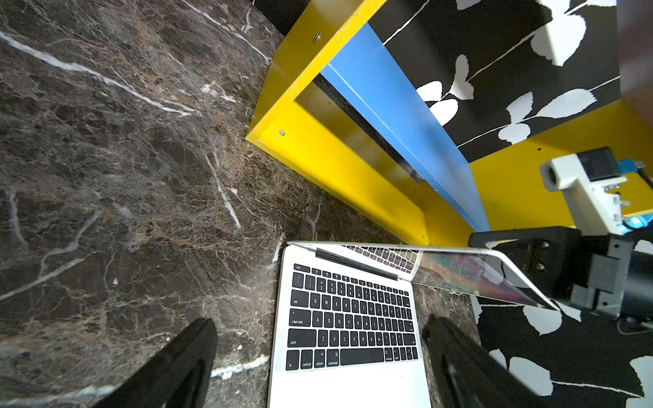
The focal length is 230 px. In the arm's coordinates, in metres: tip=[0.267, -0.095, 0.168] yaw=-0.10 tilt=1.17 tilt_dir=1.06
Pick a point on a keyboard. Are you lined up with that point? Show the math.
Keyboard: pixel (350, 319)
Going straight down, the gripper lands at: (193, 335)
Offset right in the image ≈ 0.195 m
Offset up in the image ≈ 0.021 m
Image right, in the arm's axes = (cos(yaw), sin(yaw)) = (cos(-0.10), sin(-0.10)) = (0.995, -0.100)
Image up, in the arm's axes = (-sin(yaw), cos(yaw)) = (0.100, 0.995)
Move = offset right × image right + offset up × image up = 0.195 × (0.995, -0.100) + 0.021 × (0.100, 0.995) = (0.196, 0.001) m
Target = tip + move = (0.267, -0.095) + (0.196, 0.001) = (0.463, -0.094) m
Distance to move = √(0.196² + 0.001²) = 0.196 m
Lined up (within 0.02 m)? 0.196 ≥ 0.02, so no
